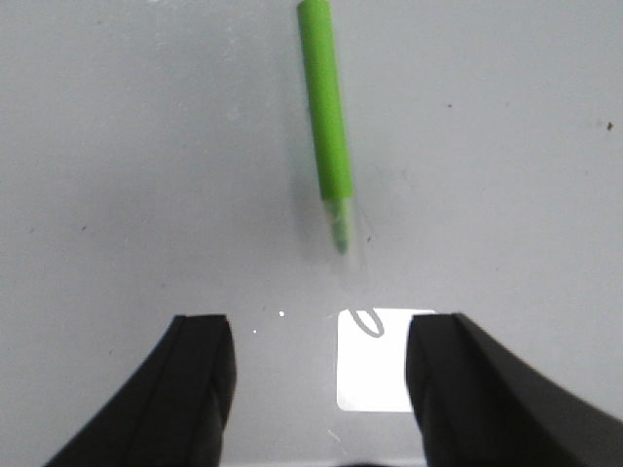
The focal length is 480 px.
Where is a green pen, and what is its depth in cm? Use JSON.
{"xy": [334, 153], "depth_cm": 23.6}
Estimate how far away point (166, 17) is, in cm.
24.3
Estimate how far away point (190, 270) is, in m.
0.243
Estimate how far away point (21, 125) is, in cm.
24.1
